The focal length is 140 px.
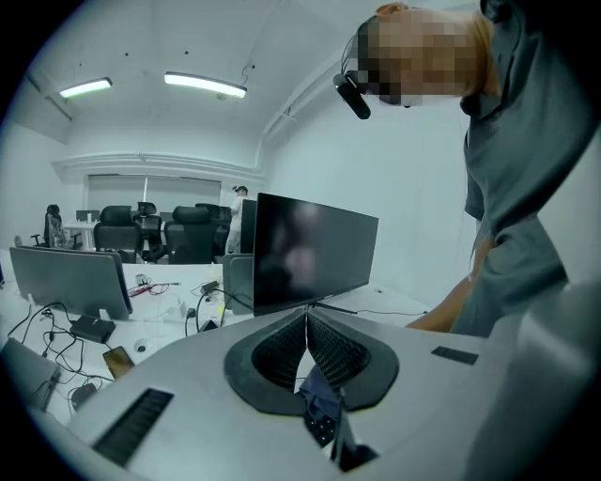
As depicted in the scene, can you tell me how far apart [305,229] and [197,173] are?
334.2cm

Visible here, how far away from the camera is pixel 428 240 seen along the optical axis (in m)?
0.735

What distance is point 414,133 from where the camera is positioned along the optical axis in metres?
0.742

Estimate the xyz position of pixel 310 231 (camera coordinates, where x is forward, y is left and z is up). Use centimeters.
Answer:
(44.7, -2.7, 2.7)

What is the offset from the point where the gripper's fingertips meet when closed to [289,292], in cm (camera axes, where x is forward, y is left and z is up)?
(34.0, 4.8, -12.0)

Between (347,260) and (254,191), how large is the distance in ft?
10.462

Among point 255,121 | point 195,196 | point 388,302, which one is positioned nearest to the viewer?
point 388,302

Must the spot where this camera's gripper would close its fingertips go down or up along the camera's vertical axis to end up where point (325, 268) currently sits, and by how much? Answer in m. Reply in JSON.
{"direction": "down", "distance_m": 0.051}

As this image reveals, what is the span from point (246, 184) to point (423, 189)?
10.762 feet

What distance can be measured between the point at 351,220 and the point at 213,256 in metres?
1.454

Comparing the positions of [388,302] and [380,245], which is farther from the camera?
[380,245]

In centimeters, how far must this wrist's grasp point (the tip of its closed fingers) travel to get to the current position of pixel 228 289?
46.9

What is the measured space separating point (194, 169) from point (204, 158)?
0.568 m

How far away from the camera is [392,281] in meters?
0.928

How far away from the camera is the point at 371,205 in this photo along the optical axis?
1.097m

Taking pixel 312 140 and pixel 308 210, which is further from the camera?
pixel 312 140

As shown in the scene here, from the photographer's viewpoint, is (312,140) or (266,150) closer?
(312,140)

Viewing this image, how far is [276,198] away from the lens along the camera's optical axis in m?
0.367

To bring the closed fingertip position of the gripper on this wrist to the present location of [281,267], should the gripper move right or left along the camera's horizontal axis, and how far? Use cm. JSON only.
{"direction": "left", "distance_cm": 6.9}

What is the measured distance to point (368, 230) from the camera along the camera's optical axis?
0.629m

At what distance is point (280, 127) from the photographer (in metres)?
2.228

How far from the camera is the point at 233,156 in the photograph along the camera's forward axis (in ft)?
7.868

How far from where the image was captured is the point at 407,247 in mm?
855

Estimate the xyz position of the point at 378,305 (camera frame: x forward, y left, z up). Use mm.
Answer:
(697, -433, -370)

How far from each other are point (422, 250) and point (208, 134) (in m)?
3.535

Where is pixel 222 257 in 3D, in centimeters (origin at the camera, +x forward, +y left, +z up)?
(120.2, 73.7, -16.4)

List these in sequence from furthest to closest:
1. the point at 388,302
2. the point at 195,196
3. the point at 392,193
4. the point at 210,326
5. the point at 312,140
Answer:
the point at 195,196, the point at 312,140, the point at 392,193, the point at 388,302, the point at 210,326
